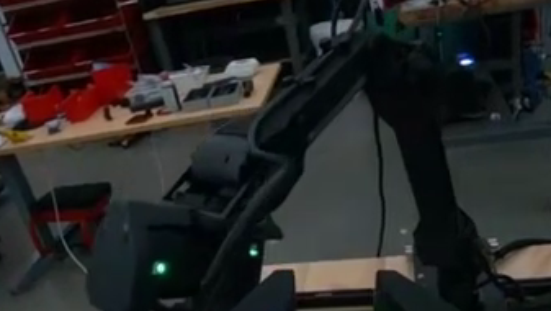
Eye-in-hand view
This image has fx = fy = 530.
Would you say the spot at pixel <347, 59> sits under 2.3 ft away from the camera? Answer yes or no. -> yes
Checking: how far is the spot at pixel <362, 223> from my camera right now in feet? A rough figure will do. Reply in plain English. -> From the lens, the spot at pixel <362, 223> is about 9 ft away.
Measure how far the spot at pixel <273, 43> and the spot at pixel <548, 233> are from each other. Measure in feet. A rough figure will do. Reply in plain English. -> The estimated distance from the spot at pixel <548, 233> to the spot at pixel <273, 43> is 10 ft.
